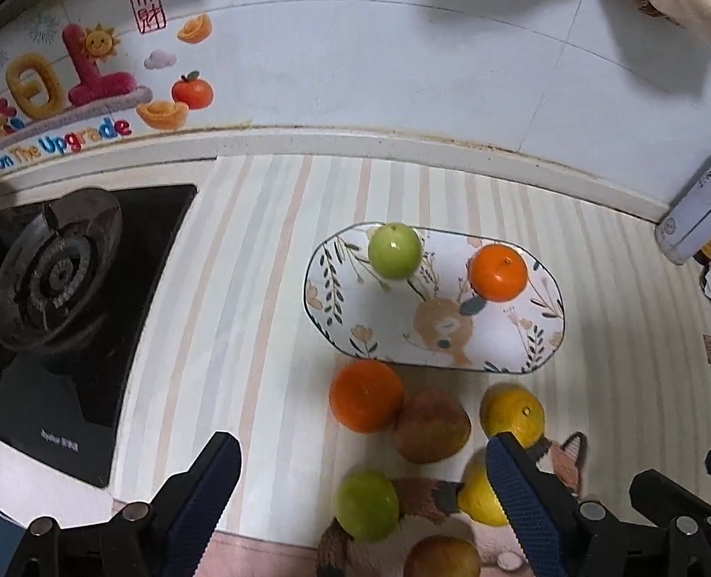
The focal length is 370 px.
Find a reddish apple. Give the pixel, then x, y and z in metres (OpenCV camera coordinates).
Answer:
(431,426), at (0.059, 0.105, 0.264)

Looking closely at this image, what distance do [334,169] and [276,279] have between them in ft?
0.60

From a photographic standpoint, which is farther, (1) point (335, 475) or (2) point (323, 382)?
(2) point (323, 382)

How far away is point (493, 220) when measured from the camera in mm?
448

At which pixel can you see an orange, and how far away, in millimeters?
(498,272), 346 millimeters

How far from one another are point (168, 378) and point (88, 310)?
15.3 cm

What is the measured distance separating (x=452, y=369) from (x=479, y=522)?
0.463 feet

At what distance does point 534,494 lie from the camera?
0.07 meters

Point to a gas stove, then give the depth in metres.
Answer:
(54, 288), 0.368 metres

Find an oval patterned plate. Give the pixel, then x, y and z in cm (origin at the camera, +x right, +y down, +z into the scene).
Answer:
[509, 342], at (16.0, 5.3, 35.6)

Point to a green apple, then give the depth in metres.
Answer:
(395, 251), 0.346 metres

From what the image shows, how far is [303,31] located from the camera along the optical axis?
0.34 m

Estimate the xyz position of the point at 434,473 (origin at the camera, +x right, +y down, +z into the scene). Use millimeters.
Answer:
(73, 168, 299)

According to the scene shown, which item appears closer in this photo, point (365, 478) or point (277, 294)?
point (365, 478)

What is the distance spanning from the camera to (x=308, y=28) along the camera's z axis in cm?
33.4

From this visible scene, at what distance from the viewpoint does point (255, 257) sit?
1.345ft

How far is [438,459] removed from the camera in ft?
0.88

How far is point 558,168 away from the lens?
454 millimetres

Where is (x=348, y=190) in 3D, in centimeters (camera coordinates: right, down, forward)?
(-0.9, -12.7, 46.3)

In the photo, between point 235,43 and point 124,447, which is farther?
point 235,43

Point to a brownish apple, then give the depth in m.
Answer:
(441,567), 0.212 m

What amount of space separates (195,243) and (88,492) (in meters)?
0.32

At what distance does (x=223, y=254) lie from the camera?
16.20 inches
